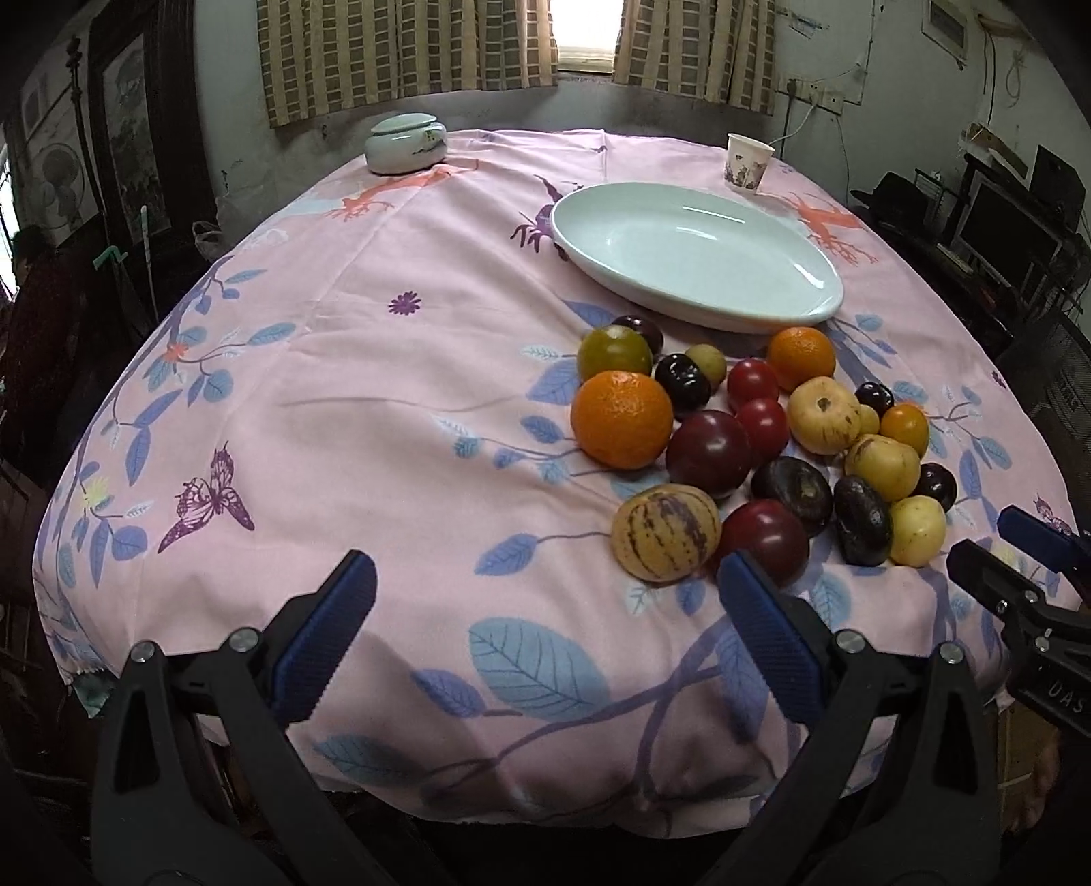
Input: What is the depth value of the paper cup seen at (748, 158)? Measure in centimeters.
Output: 44.7cm
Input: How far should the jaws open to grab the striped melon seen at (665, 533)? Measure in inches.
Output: 1.6in
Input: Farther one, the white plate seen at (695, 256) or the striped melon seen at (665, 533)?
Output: the white plate
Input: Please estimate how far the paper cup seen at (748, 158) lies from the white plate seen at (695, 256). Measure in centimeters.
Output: 30.1cm
